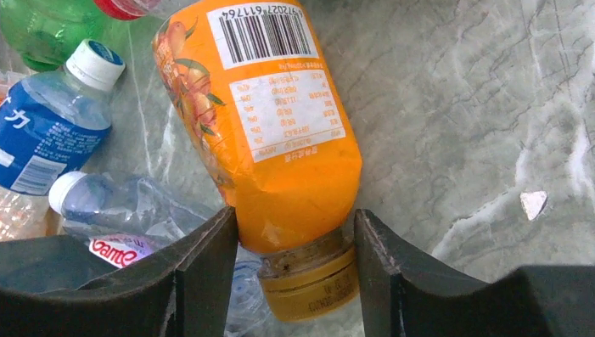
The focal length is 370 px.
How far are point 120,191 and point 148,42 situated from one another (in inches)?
4.08

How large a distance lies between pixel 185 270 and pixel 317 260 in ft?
0.172

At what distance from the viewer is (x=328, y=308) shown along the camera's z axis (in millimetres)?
129

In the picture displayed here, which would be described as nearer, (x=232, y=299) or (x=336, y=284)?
(x=336, y=284)

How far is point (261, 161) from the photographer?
11.7 cm

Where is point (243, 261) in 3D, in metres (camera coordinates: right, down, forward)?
(-0.024, 0.042, 0.168)

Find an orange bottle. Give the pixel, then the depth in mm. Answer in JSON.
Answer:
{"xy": [273, 131], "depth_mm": 118}

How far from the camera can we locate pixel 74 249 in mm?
272

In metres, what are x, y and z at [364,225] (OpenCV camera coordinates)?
(0.023, 0.019, 0.125)

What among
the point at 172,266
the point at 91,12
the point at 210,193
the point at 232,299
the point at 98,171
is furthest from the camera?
the point at 98,171

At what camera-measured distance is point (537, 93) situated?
11.5cm

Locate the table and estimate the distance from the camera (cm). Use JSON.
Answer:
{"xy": [499, 97], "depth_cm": 12.3}

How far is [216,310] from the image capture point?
11.5cm

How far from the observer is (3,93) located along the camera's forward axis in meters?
0.294

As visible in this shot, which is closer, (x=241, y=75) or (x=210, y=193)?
(x=241, y=75)

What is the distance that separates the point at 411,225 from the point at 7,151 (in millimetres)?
262

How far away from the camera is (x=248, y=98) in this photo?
11.8 cm

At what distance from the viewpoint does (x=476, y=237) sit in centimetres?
12.8

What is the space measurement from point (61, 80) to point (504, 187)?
0.277 metres
